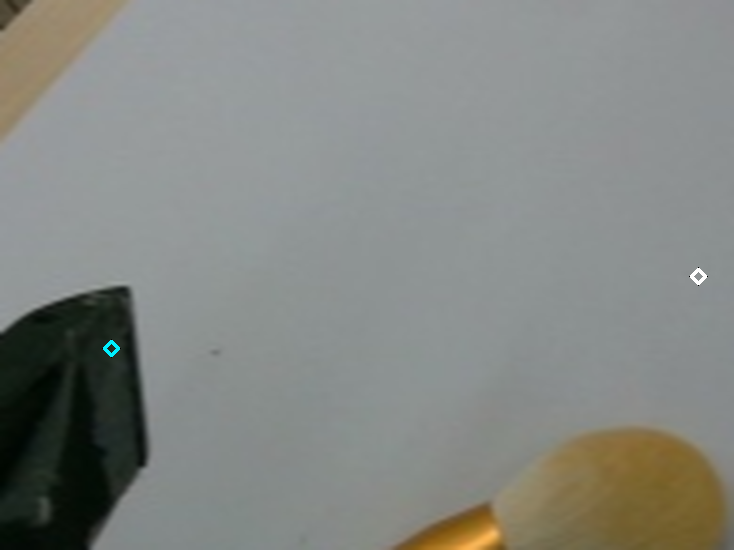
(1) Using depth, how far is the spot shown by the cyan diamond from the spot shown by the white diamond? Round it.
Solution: 20 cm
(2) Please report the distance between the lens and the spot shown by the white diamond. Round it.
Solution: 24 cm
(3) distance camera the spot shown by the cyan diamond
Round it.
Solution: 9 cm
